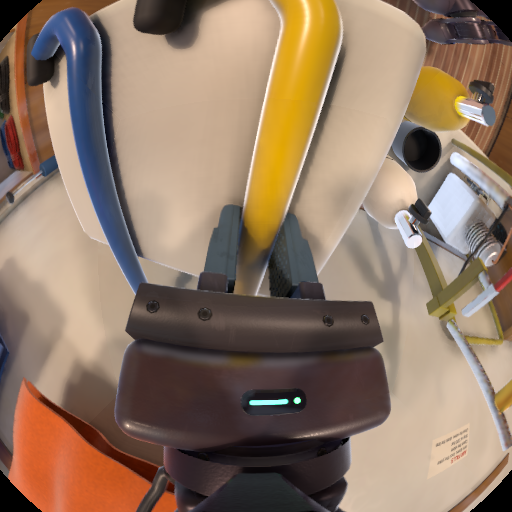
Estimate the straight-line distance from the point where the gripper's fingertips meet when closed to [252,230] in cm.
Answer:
2.3

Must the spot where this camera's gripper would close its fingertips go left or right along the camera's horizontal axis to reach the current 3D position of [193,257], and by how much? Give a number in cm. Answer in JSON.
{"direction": "left", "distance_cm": 5.6}

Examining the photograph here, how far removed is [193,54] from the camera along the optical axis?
0.060 metres

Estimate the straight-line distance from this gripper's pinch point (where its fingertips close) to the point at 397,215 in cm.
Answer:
24.6

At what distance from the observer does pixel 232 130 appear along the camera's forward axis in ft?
0.296

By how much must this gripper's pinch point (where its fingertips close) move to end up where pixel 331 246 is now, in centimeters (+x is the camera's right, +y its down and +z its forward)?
(5.4, 0.9, 0.6)

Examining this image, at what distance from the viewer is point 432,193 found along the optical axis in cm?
51.9

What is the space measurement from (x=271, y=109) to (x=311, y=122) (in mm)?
16

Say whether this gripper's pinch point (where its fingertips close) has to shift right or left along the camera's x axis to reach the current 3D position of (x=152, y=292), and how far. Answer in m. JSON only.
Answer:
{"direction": "left", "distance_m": 0.035}

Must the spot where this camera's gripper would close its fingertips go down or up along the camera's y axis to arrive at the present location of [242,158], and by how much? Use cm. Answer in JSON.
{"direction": "up", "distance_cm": 3.7}

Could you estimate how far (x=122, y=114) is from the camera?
0.086 metres

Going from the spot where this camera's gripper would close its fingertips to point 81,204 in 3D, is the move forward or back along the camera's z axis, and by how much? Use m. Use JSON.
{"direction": "forward", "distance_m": 0.027}

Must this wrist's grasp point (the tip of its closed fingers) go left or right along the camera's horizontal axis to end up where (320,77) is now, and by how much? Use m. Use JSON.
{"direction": "right", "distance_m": 0.023}

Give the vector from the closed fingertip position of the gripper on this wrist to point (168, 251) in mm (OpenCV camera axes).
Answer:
(-82, 12, 47)

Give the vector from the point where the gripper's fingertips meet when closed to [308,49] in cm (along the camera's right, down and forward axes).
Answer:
(1.8, -5.3, -9.0)

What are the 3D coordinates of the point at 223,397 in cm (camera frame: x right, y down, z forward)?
(-0.9, 3.8, 4.5)

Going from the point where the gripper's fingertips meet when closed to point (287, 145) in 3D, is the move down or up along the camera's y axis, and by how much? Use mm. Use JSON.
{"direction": "up", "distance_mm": 28}

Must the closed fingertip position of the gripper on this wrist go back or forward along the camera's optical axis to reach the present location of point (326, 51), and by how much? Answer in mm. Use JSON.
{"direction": "back", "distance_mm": 90}

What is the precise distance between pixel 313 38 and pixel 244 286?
0.147 metres

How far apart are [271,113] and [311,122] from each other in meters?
0.016
